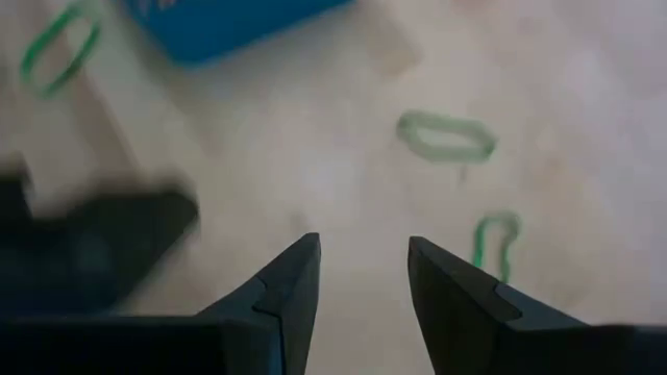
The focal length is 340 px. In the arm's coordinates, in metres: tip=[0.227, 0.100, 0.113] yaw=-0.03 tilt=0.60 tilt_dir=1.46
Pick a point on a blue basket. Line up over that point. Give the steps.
Blue basket: at (198, 27)
Spot straight below the gripper: (339, 261)
Gap right in the picture ≈ -0.095 m
Gap up in the picture ≈ 0.145 m
Picture right, in the arm's axes = (cos(yaw), sin(yaw)) = (cos(-0.03), sin(-0.03)) = (1.000, -0.030)
Picture up, in the arm's axes = (-sin(yaw), cos(yaw)) = (0.030, 1.000)
Move = gap right · picture right + gap up · picture up = -0.095 · (1.000, -0.030) + 0.145 · (0.030, 1.000) = (-0.091, 0.148) m
Goal = tip + move = (0.227, 0.100) + (-0.091, 0.148) = (0.136, 0.248) m
Distance to move = √((-0.091)² + 0.148²) = 0.174 m
Lined up already (within 0.02 m)? 0.174 ≥ 0.02, so no
